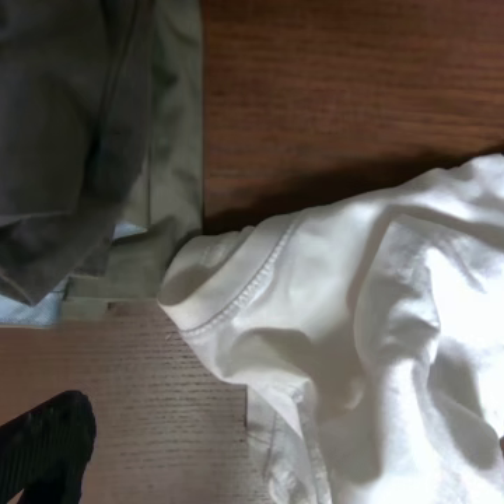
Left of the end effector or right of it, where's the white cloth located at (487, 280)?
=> right
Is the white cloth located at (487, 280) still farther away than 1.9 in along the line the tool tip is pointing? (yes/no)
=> Yes.
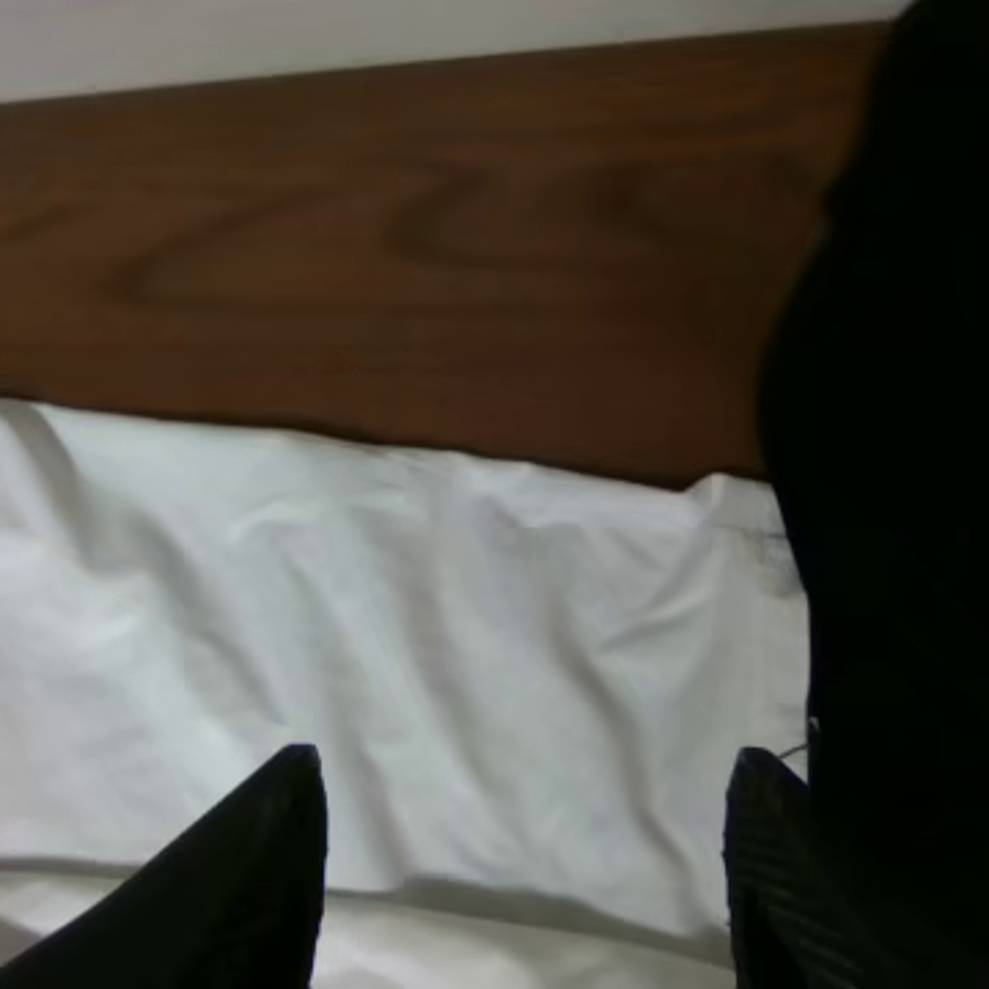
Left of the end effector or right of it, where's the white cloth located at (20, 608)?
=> left
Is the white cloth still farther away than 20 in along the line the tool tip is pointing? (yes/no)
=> No.
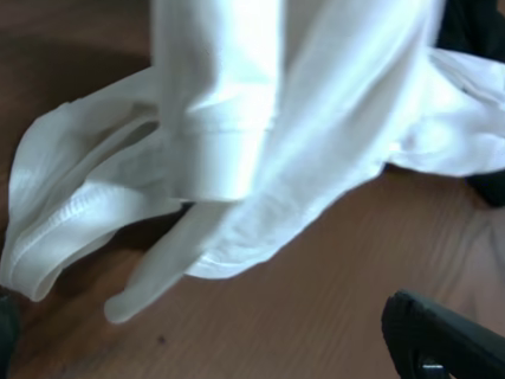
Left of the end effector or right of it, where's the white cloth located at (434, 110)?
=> right
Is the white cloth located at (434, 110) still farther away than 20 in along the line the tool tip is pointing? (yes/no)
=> No.
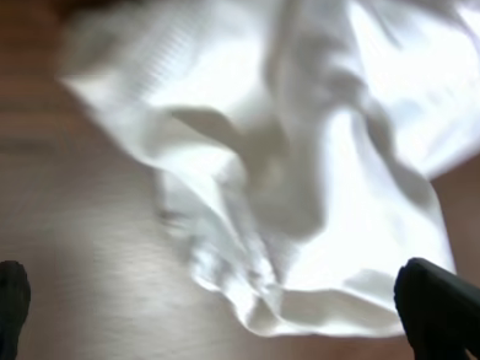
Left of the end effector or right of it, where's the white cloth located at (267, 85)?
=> right
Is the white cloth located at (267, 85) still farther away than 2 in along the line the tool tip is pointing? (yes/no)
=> Yes.
